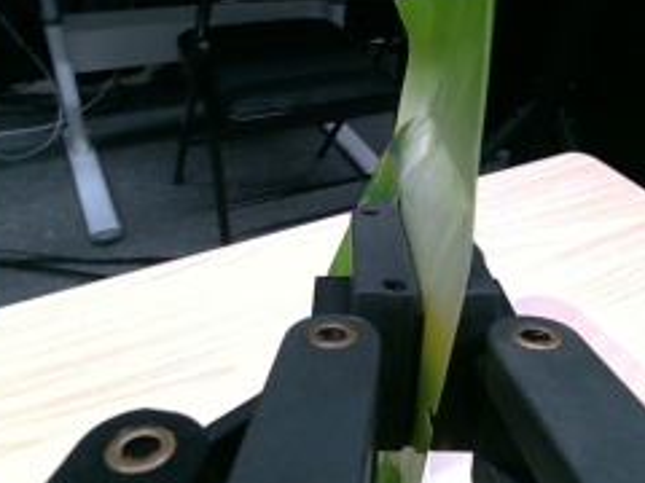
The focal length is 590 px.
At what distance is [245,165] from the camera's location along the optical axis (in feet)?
5.58

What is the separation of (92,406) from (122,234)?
3.826ft

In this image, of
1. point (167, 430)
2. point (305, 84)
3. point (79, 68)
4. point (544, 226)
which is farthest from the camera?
point (79, 68)

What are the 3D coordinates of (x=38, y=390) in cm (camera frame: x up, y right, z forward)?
(-9.0, -17.0, 36.1)

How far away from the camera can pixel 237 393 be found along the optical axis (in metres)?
0.37

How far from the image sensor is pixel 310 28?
1394 mm

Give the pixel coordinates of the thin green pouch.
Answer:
(442, 181)

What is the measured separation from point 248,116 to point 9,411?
0.83 metres

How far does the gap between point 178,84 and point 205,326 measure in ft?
5.96

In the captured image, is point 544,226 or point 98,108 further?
point 98,108

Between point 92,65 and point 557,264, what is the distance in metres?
1.39

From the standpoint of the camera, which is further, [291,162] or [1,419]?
[291,162]

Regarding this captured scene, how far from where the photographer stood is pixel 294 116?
1146 mm

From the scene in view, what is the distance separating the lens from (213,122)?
3.942 ft

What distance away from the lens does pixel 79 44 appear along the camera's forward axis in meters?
1.48

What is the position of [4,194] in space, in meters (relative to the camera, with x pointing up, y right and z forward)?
(0.121, -0.818, 1.554)

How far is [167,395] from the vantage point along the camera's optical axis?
362 mm

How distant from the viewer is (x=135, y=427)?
0.208 feet
